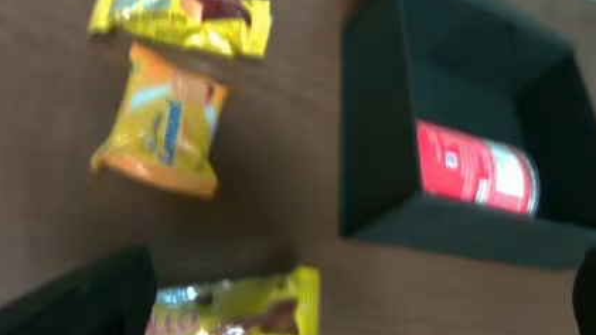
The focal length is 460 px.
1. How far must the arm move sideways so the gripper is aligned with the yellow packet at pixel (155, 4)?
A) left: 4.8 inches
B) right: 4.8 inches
A)
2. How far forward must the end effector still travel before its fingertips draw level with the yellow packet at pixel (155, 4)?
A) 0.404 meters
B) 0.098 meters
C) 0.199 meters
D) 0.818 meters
C)
